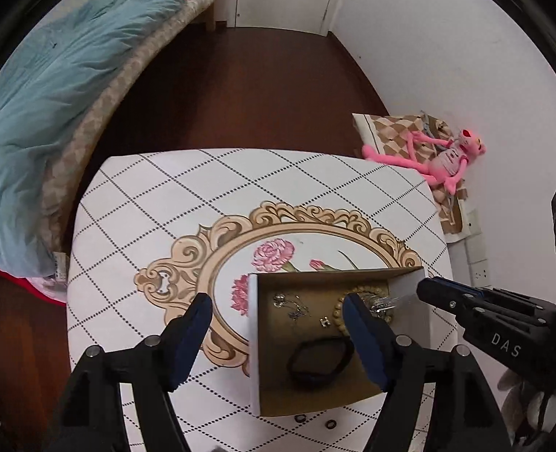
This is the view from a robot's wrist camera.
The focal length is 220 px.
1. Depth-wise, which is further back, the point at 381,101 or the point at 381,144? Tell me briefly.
The point at 381,101 is the more distant one.
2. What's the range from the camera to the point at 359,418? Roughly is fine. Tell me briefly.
I'd say 188 millimetres.
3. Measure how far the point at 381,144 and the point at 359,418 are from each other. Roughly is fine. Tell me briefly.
Looks like 754 millimetres.
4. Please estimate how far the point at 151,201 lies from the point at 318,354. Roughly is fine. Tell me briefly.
My estimate is 275 millimetres.
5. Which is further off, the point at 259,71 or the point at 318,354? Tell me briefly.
The point at 259,71 is farther.
